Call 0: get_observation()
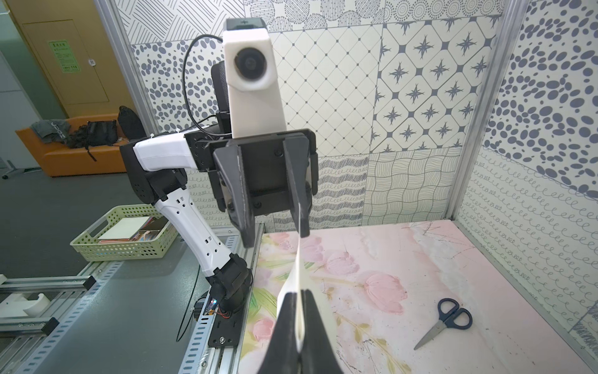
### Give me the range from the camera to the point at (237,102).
Looks like 18.3 centimetres.

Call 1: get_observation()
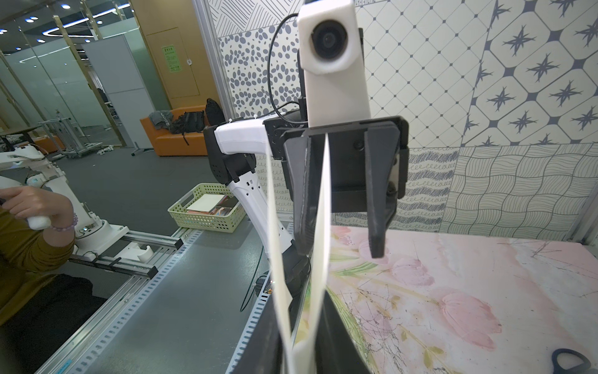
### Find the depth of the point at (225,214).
Close to 82.9 centimetres.

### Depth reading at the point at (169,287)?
64.4 centimetres, roughly.

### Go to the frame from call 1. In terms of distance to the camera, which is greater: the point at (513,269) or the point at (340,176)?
The point at (513,269) is deeper.

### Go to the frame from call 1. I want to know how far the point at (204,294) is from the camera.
Somewhere near 61.0 centimetres.

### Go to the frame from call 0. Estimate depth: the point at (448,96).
The depth is 63.9 centimetres.

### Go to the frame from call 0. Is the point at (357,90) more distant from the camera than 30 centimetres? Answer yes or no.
yes

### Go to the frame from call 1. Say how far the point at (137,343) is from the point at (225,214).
It's about 41.7 centimetres.

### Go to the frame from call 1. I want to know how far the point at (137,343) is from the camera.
It's about 52.3 centimetres away.

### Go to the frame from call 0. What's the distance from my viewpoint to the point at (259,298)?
58.1 centimetres.

